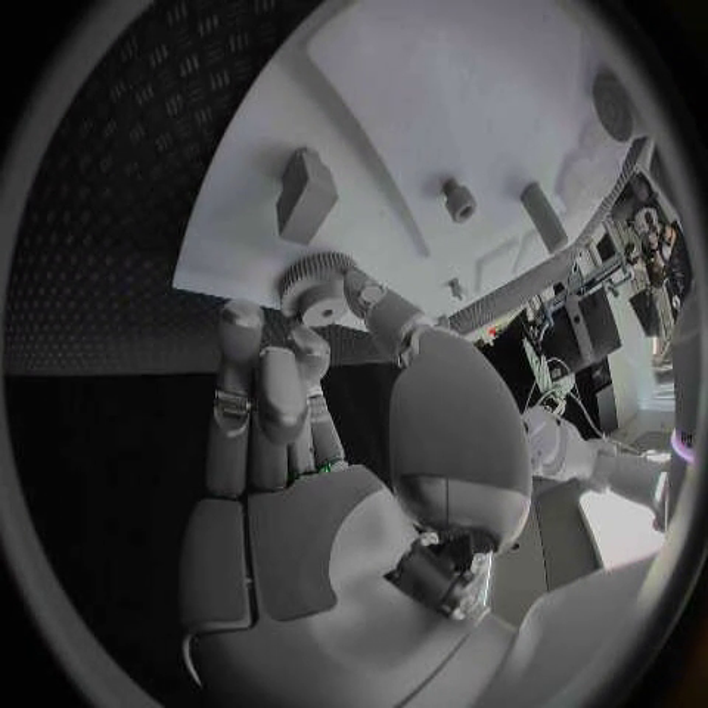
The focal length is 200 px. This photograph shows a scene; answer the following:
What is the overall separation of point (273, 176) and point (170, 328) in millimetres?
132

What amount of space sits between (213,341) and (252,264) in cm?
10.2

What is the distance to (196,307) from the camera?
0.391 ft

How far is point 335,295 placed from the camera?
0.12m

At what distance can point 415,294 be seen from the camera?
215mm

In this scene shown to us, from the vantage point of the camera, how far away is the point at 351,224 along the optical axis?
0.342 feet

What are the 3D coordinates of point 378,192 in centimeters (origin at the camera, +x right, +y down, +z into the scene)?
(1.5, -6.6, 8.9)

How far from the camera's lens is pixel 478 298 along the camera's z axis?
1.020 feet

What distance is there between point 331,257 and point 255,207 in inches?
2.10

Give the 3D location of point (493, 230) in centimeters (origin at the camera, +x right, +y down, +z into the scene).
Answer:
(11.1, -7.5, 11.7)

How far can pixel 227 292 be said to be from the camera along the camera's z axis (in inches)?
4.52

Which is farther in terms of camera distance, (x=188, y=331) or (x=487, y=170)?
(x=188, y=331)

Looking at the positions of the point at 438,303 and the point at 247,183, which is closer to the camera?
the point at 247,183

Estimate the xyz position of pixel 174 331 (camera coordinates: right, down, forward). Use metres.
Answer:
(-0.144, -0.015, 0.127)

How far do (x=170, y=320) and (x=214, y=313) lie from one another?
37 millimetres

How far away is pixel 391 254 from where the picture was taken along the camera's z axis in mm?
139

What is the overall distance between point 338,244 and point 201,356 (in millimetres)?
173

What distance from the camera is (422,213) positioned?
9.0 centimetres

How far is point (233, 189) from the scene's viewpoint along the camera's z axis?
6.3 centimetres

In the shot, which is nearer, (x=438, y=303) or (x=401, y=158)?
(x=401, y=158)

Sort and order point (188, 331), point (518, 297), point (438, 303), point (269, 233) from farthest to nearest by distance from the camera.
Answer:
1. point (518, 297)
2. point (438, 303)
3. point (188, 331)
4. point (269, 233)

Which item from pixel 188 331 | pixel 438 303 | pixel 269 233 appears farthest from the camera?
pixel 438 303

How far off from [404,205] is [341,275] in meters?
0.05
